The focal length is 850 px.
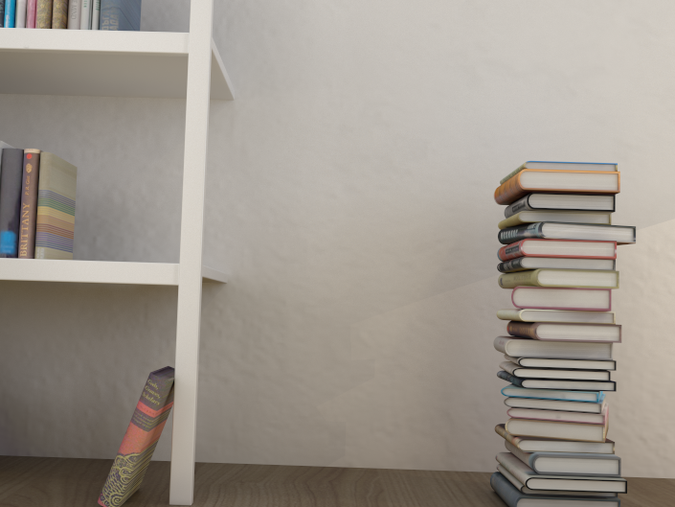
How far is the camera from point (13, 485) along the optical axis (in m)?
1.75

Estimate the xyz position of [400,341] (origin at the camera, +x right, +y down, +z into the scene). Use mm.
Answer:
(157, 219, 2116)

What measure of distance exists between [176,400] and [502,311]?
2.37 feet

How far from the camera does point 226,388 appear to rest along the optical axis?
2.10 m

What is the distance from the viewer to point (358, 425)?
6.90ft

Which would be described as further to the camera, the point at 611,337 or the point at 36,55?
the point at 36,55

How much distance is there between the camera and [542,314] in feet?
5.56

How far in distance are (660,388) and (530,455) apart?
61 centimetres

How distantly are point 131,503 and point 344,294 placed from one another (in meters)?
0.74

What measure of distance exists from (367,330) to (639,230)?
2.37 feet

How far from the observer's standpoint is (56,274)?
1.66 m

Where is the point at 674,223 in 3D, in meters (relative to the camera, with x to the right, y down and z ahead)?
(0.84, -0.07, 2.14)

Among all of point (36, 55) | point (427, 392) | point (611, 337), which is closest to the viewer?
point (611, 337)

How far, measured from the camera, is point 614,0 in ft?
7.15

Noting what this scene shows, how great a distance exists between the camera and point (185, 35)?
5.55 ft

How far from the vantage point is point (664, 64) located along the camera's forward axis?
2170 mm

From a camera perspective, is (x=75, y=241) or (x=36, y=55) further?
(x=75, y=241)

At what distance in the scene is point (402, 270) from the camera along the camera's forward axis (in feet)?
6.98

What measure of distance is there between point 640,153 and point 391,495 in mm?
1063

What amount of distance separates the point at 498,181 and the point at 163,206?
2.77 ft

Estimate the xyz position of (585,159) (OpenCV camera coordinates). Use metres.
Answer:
(0.62, -0.24, 2.15)

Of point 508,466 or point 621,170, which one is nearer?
point 508,466

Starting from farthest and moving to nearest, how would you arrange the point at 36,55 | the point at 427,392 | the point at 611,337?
1. the point at 427,392
2. the point at 36,55
3. the point at 611,337
